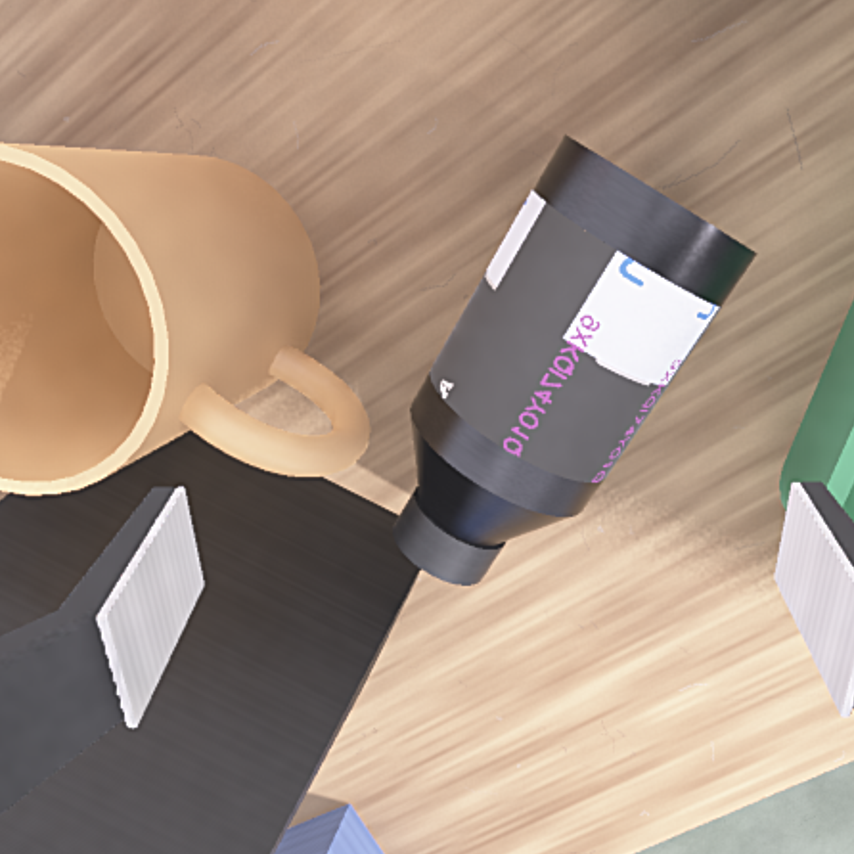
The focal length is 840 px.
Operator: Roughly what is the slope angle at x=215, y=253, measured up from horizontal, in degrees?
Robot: 90
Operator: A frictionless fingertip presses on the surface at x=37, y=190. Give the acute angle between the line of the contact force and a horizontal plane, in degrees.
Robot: 0
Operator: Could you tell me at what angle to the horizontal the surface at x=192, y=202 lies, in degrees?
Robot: 90
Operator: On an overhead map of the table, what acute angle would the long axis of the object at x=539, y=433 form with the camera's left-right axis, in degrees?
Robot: 61
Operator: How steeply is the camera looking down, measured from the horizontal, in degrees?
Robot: 69
